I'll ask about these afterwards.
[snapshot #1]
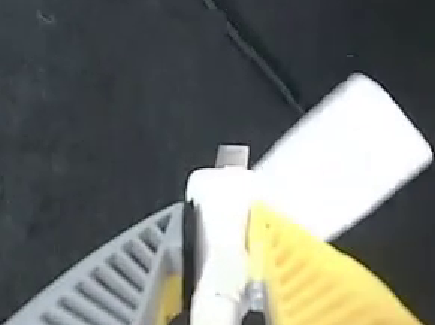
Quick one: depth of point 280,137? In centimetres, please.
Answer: It's roughly 22.6 cm from the lens.
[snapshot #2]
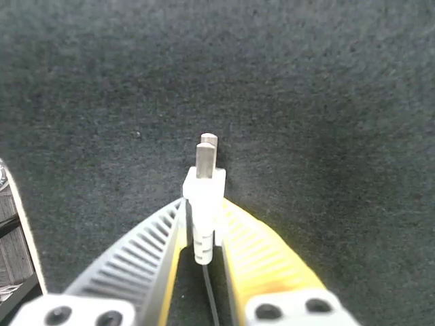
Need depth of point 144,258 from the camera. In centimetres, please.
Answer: Roughly 9.0 cm from the viewpoint.
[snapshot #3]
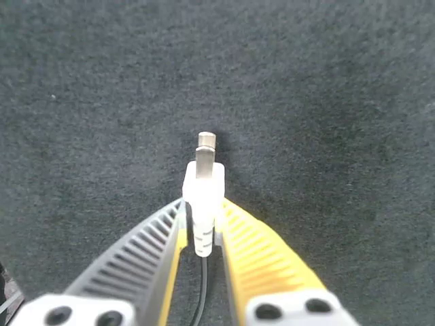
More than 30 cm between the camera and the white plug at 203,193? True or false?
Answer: false
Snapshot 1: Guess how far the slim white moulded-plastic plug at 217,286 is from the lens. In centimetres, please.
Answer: Its depth is about 12.8 cm.
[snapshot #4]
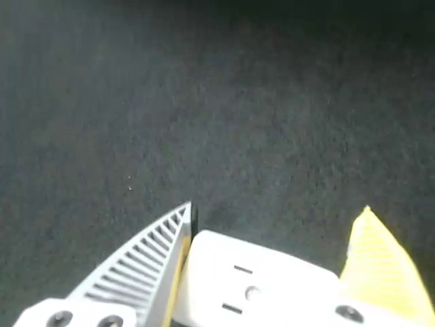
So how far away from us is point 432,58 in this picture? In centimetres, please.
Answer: Its depth is about 13.6 cm.
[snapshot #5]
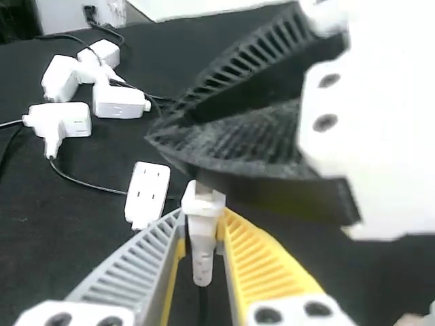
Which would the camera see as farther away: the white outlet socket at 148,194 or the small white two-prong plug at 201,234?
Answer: I'd go with the white outlet socket.
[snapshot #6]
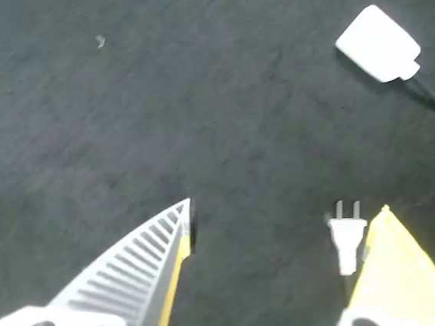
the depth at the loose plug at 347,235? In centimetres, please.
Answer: 26.6 cm.
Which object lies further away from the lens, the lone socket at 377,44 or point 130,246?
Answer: The lone socket at 377,44 is the more distant one.
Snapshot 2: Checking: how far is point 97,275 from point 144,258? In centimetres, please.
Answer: I'd say 1.3 cm.
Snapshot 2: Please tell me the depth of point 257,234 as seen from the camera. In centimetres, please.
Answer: Around 10.3 cm.
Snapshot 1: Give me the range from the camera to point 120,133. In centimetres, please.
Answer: The depth is 21.7 cm.
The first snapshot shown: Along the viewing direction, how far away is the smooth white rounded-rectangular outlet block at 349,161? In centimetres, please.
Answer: Somewhere near 20.6 cm.
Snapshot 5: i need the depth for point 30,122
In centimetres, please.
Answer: Point 30,122 sits about 30.7 cm away.
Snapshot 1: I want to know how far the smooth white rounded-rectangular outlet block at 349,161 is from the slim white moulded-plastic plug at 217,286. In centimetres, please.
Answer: 9.1 cm
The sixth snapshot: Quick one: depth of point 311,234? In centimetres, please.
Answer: Its depth is about 26.9 cm.
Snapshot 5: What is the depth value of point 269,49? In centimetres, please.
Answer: Depth: 9.8 cm.
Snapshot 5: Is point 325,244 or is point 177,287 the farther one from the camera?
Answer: My answer is point 325,244.
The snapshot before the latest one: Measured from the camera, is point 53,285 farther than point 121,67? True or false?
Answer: false
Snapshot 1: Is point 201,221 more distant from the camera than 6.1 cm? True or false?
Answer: true
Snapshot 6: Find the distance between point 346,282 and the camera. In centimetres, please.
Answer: 27.1 cm from the camera.
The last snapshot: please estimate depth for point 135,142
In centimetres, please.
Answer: Around 26.5 cm.
